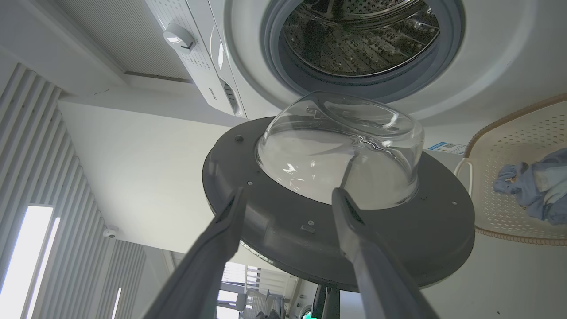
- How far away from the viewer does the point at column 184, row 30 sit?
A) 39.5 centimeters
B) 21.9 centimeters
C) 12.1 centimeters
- A)
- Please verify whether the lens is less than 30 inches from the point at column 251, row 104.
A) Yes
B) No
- A)
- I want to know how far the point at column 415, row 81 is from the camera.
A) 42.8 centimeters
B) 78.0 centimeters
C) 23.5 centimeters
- A)
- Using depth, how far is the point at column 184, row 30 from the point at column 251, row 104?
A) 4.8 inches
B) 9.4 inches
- B)
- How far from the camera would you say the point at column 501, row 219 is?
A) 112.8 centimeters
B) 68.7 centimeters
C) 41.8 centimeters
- C)
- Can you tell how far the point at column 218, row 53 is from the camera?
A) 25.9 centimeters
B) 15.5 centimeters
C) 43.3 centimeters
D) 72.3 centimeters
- C)
